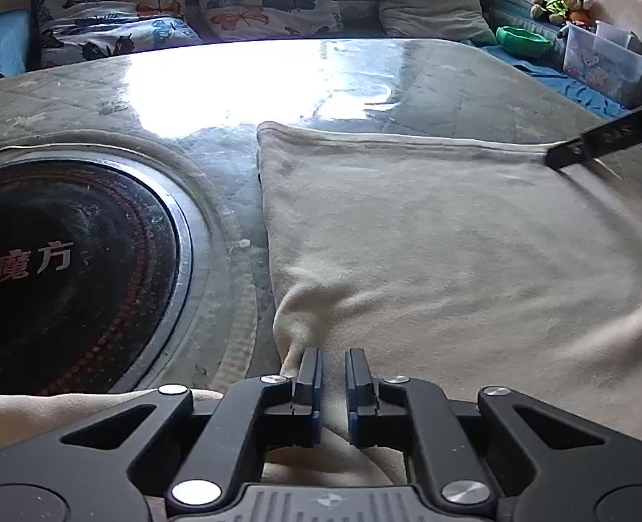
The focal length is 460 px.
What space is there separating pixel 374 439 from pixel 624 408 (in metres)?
0.138

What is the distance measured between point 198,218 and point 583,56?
2.049 meters

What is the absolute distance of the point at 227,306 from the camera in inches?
7.92

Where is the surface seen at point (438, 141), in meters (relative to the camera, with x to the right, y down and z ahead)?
(0.087, -0.088, 0.326)

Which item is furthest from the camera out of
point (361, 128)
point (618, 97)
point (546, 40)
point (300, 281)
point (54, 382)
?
point (546, 40)

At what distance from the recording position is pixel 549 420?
0.083m

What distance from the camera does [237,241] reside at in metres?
0.234

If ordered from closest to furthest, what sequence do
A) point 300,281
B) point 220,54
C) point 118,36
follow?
point 300,281 → point 220,54 → point 118,36

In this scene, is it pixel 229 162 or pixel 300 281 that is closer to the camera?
pixel 300 281

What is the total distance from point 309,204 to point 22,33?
1558 mm

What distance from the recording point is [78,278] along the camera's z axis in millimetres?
204

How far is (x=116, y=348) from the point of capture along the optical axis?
178mm

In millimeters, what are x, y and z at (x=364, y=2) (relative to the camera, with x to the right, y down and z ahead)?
(198, -1213, 1932)

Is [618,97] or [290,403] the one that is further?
[618,97]

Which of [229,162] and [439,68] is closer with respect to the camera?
[229,162]

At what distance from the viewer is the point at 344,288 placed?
200 mm

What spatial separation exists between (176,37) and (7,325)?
1538 millimetres

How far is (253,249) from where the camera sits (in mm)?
229

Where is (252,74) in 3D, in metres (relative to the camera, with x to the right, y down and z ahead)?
(-0.067, -0.178, 0.418)

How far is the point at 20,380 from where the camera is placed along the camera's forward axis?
157mm

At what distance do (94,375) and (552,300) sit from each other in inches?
8.18

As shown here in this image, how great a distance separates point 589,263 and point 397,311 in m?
0.137

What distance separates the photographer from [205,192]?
263mm
